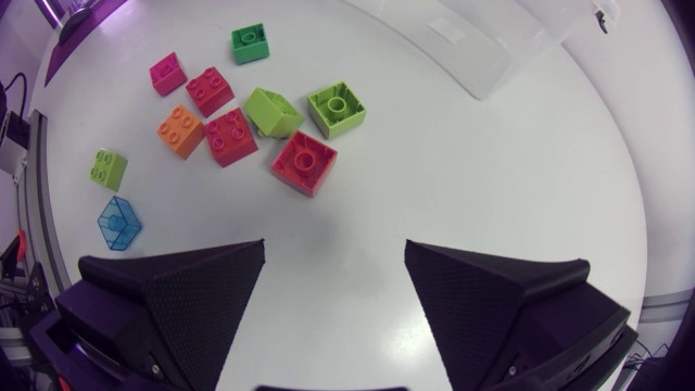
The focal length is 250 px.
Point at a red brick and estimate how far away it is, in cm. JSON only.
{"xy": [304, 163], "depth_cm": 16.7}
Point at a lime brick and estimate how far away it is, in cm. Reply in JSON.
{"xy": [338, 106], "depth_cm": 17.9}
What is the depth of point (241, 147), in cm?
16.3
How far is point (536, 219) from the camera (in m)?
0.183
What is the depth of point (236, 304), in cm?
7.4
